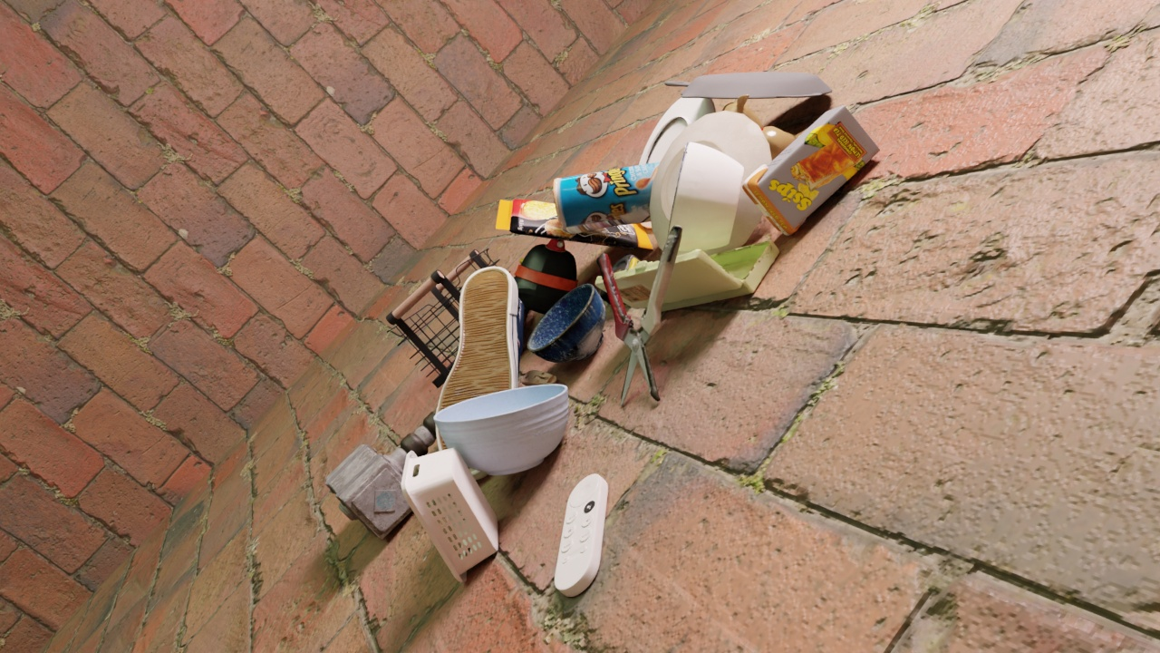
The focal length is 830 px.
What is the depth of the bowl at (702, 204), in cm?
89.2
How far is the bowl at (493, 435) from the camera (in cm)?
91.3
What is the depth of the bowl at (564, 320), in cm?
105.1
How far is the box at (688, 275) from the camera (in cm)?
91.7
